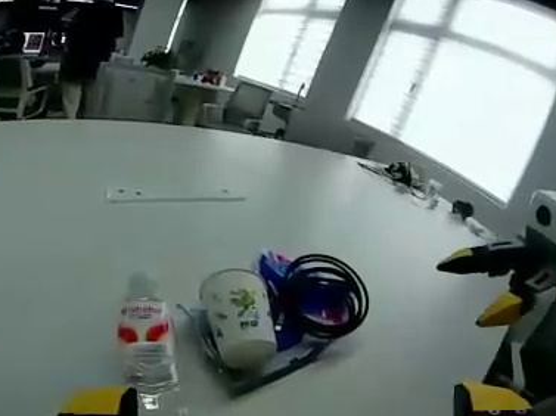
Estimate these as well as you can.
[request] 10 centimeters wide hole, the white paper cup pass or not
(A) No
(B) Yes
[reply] B
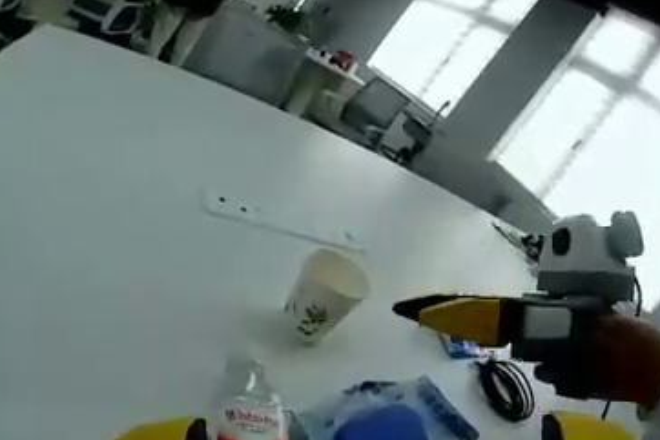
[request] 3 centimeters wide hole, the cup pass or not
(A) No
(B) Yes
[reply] A
